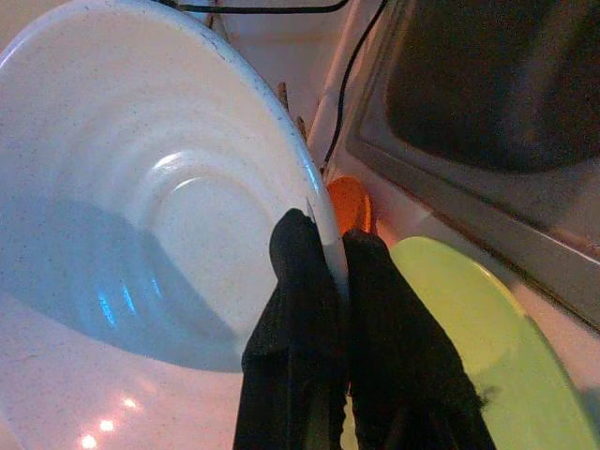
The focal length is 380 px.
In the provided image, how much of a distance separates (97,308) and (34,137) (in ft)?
0.245

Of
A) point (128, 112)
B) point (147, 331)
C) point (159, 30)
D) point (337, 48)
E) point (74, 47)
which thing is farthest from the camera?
point (337, 48)

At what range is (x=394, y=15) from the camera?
411 millimetres

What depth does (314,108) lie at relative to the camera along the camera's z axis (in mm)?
502

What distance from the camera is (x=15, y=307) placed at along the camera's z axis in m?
0.158

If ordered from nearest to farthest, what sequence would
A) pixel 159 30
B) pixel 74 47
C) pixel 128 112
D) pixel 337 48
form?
pixel 159 30
pixel 74 47
pixel 128 112
pixel 337 48

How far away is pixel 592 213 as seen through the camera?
149mm

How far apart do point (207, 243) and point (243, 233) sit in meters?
0.018

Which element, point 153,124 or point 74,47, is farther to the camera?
point 153,124

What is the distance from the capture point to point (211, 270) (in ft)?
0.477

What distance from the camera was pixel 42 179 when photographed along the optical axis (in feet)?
0.479

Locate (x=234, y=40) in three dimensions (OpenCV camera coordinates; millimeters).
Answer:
(-81, -229, 447)

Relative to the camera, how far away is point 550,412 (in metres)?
0.139

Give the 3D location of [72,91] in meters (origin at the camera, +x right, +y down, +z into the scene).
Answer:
(-0.077, -0.047, 0.124)

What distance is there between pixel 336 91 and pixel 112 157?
400mm

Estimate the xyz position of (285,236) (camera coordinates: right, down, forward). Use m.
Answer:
(-0.004, 0.001, 0.081)

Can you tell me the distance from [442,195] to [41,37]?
222mm

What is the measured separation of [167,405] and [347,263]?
119mm

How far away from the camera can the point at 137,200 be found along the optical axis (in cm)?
15.3

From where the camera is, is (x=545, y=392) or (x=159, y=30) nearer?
(x=159, y=30)

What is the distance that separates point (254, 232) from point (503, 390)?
0.406 ft

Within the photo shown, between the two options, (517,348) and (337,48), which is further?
(337,48)

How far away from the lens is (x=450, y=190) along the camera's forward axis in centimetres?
24.2
